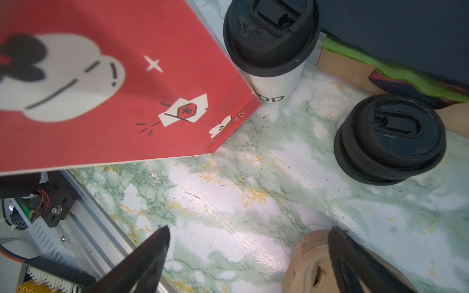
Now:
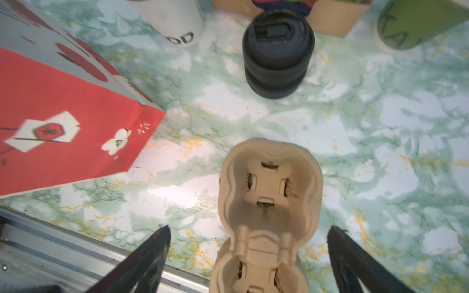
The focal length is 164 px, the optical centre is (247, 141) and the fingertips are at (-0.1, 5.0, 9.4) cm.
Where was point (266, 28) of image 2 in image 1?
[386, 117]
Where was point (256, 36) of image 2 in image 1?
[374, 124]
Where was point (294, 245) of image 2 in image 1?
out of view
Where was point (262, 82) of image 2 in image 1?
[357, 165]
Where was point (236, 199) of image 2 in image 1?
out of view
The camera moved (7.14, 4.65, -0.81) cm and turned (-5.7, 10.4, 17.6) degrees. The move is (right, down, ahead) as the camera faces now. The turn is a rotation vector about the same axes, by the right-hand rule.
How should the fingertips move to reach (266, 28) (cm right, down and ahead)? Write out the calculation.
Match in image 1: (386, 117)
Lens distortion: small
Corrected for the turn = (386, 117) rotated by (5.7, -10.4, -17.6) degrees = (331, 71)
Disparity in x = 331 − 266 = 65 px
Pixels from centre = 331 − 247 = 84 px
Depth = (focal length × move right − pixels from centre × move ahead) / disparity = (164 × 7.14 − 84 × (-0.81)) / 65 = (1170.96 − (-68.04)) / 65 = 1239 / 65 = 19.1 cm
Right of the camera ≈ 2.1 cm
Down from the camera ≈ -12.4 cm
From the fingertips = (right, down, depth) − fingertips = (2.1, -12.4, 19.1) − (-0.1, 5.0, 9.4) = (2.2, -17.4, 9.7) cm
Would the fingertips close on that exact spot? no
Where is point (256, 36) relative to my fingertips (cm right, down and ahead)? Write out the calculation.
Match in image 1: (374, 124)
Lens distortion: small
Corrected for the turn = (374, 124) rotated by (5.7, -10.4, -17.6) degrees = (323, 80)
Disparity in x = 323 − 256 = 67 px
Pixels from centre = 323 − 247 = 76 px
Depth = (focal length × move right − pixels from centre × move ahead) / disparity = (164 × 7.14 − 76 × (-0.81)) / 67 = (1170.96 − (-61.56)) / 67 = 1232.52 / 67 = 18.4 cm
Right of the camera ≈ 0.9 cm
Down from the camera ≈ -11.1 cm
From the fingertips = (right, down, depth) − fingertips = (0.9, -11.1, 18.4) − (-0.1, 5.0, 9.4) = (1.0, -16.1, 9.0) cm
Would the fingertips close on that exact spot? no
